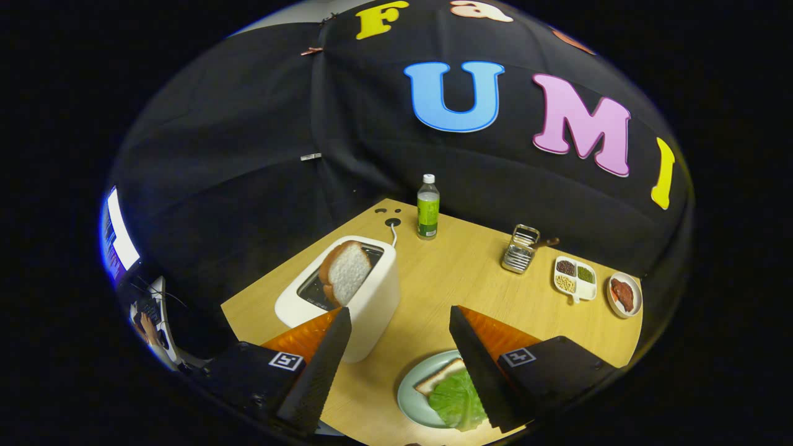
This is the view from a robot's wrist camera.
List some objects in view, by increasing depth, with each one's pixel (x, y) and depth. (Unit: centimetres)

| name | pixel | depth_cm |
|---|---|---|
| bread slice | [346, 267] | 25.5 |
| white toaster | [372, 307] | 27.4 |
| green plastic bottle | [428, 195] | 55.6 |
| blue letter | [429, 107] | 57.5 |

